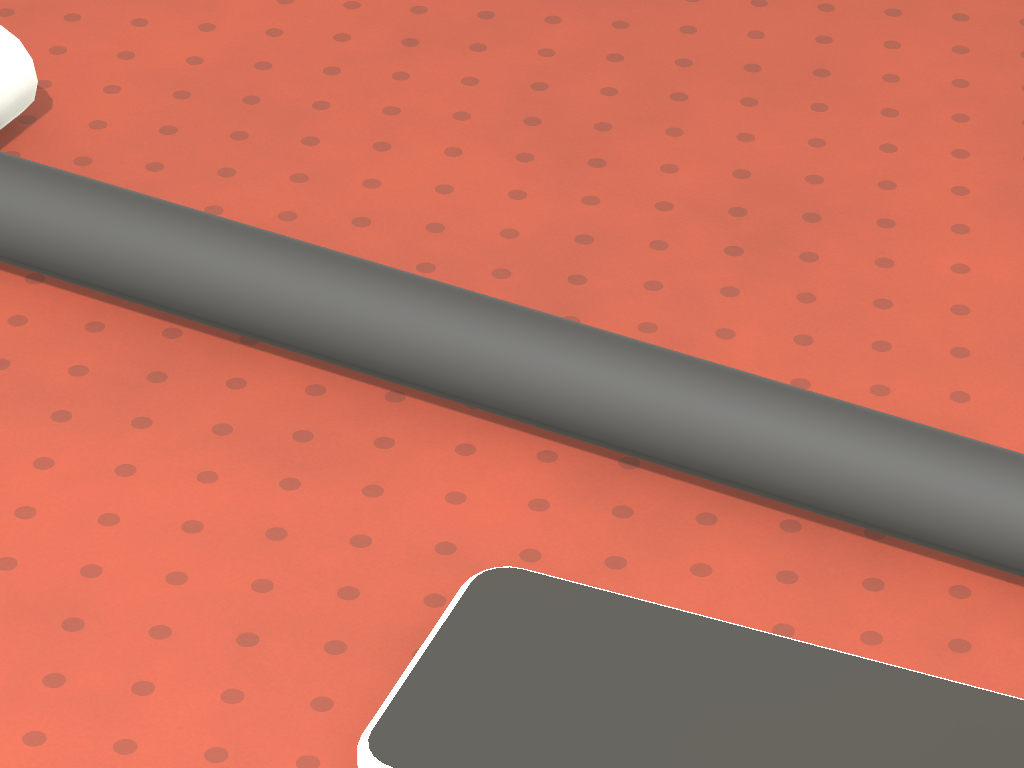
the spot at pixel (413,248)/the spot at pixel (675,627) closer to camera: The spot at pixel (675,627).
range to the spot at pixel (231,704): 697 mm.
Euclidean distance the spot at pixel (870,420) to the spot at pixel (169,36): 267 mm.
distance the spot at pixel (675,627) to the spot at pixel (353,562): 74 mm.
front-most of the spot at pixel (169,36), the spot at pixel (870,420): The spot at pixel (870,420).
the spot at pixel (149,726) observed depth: 691 mm.
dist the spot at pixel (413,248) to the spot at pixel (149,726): 186 mm.
